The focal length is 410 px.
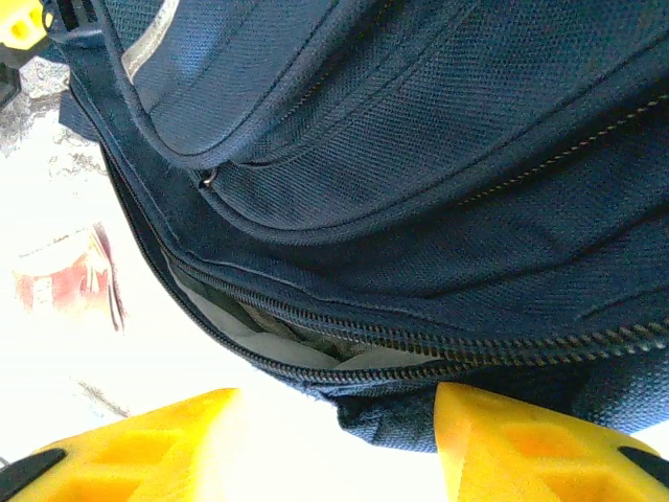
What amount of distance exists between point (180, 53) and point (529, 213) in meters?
0.114

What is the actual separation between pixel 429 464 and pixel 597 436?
0.105 meters

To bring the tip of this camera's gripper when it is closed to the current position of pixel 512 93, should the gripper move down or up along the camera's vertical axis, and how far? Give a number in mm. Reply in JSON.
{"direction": "up", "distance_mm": 64}

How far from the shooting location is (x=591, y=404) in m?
0.079

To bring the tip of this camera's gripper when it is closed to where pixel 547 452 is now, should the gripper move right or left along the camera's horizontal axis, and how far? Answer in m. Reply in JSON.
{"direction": "right", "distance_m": 0.036}

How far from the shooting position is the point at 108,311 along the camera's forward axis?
285 mm

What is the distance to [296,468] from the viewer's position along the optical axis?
7.71 inches

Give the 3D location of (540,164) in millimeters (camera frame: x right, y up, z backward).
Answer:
(39, 17, -78)

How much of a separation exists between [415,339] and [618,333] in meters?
0.038

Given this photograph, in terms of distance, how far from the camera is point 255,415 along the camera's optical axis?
210mm

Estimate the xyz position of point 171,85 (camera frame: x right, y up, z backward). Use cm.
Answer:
(-5.4, 5.4, -13.4)

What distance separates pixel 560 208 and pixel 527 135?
1.6cm

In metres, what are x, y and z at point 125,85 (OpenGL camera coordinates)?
(-0.078, 0.061, -0.149)

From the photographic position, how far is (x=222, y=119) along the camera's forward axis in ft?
0.387

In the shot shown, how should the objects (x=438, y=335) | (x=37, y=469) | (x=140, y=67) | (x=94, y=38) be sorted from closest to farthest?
(x=37, y=469) < (x=438, y=335) < (x=140, y=67) < (x=94, y=38)

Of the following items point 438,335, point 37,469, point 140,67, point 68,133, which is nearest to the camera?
point 37,469

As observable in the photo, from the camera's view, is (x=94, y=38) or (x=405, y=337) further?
(x=94, y=38)

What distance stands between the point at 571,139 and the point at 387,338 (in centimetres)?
5.5

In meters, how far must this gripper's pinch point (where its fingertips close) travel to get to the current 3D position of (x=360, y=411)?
0.023

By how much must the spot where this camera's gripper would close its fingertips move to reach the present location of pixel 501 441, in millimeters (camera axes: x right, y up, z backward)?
(26, 5, 28)

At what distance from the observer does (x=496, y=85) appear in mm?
75

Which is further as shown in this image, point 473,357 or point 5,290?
point 5,290

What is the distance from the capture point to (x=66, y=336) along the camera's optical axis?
1.067ft

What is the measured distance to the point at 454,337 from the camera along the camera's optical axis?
0.085 metres

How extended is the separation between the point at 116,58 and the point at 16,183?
0.986 ft

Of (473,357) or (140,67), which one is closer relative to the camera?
(473,357)

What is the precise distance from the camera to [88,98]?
0.198 metres
